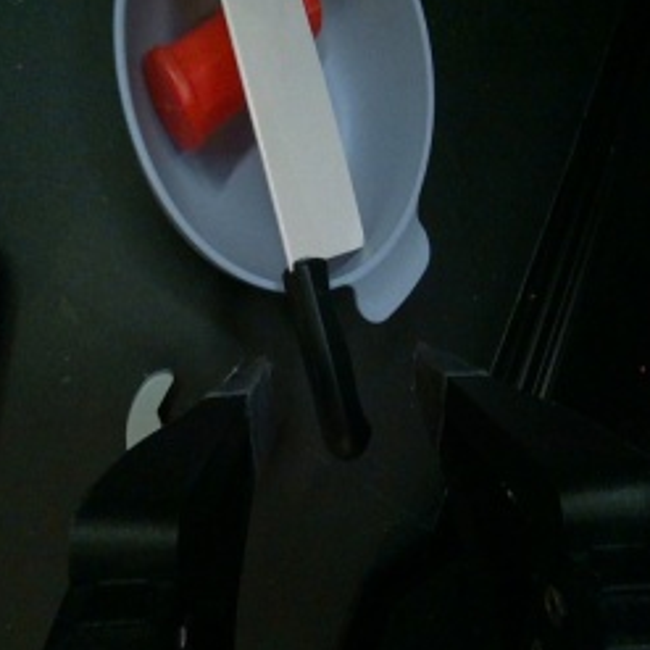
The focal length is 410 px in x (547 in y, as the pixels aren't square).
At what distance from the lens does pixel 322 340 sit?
0.156 meters

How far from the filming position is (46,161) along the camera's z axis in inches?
6.84

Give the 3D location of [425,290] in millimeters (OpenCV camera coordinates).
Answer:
(58, -15, 239)

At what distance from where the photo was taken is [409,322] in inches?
9.27

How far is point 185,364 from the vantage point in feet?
0.640

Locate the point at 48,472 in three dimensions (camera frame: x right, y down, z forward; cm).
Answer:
(-12.0, 4.8, 17.7)

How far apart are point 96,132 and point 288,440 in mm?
140

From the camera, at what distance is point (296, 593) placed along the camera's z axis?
21.6 cm

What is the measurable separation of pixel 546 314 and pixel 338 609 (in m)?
0.189

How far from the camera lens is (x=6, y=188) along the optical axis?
0.169 metres

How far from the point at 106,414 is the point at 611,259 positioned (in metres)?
0.323

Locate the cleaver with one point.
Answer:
(288,151)

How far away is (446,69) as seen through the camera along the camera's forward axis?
241 millimetres

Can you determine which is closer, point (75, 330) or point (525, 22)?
point (75, 330)

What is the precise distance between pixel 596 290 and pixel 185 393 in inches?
10.68

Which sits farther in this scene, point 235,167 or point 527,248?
point 527,248

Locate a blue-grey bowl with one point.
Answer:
[380,188]

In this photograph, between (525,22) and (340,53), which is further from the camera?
(525,22)

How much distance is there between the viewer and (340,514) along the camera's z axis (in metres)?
0.224
